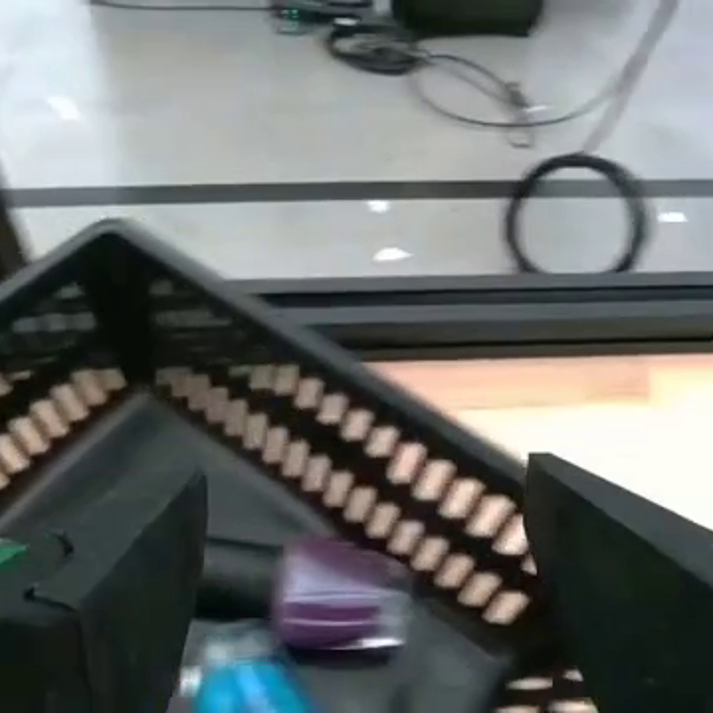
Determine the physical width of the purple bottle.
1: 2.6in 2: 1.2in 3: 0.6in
2
